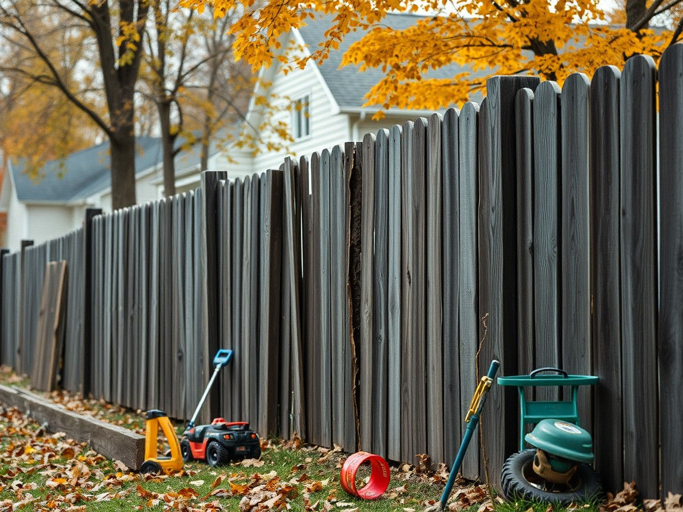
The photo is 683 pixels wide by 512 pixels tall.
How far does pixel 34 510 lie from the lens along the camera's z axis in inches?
200

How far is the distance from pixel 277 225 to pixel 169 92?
13637 millimetres

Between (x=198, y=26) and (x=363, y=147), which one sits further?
(x=198, y=26)

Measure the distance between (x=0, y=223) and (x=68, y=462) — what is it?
44.4 metres

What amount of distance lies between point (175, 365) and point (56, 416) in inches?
46.3

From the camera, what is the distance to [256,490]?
510 cm

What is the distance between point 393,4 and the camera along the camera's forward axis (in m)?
8.59

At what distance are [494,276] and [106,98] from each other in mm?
14975

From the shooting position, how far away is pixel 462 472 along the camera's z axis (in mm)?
4970

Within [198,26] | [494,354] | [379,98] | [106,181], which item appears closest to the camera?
[494,354]

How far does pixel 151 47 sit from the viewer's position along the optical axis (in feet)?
67.7

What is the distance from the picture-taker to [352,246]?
237 inches

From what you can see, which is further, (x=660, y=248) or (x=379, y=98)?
(x=379, y=98)

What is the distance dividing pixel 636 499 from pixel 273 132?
57.4 ft

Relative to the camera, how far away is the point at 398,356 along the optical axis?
5.52 meters

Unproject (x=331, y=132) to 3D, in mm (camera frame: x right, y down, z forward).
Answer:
(-226, -2836, 20363)

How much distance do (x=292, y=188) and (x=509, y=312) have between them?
260 cm

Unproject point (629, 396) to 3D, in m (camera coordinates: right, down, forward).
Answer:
(1.31, 0.64, 4.02)

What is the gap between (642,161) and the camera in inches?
155

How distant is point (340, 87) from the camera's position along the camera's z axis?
19626 mm

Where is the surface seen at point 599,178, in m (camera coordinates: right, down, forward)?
(1.21, -0.37, 4.15)

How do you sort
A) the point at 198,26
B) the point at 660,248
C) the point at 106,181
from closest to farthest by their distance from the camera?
1. the point at 660,248
2. the point at 198,26
3. the point at 106,181

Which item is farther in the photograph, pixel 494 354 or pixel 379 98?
pixel 379 98
